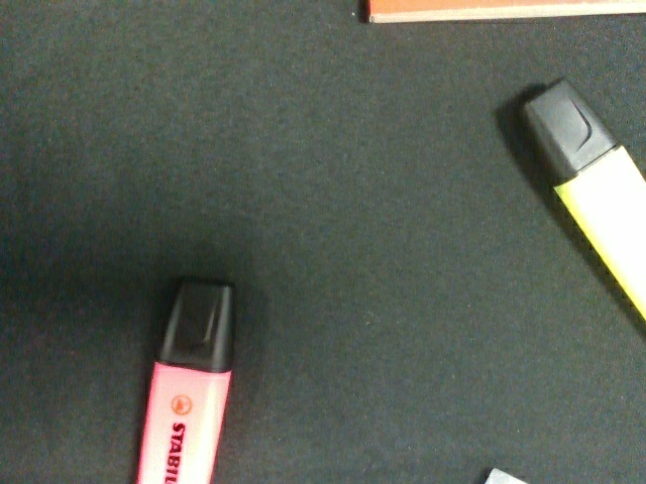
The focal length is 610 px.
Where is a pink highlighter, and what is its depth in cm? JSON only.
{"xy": [193, 403], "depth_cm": 21.3}
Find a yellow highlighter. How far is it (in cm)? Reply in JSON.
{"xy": [596, 193], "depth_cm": 21.4}
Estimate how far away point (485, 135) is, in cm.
22.7
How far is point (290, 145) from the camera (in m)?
0.228
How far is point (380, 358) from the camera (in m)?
0.228
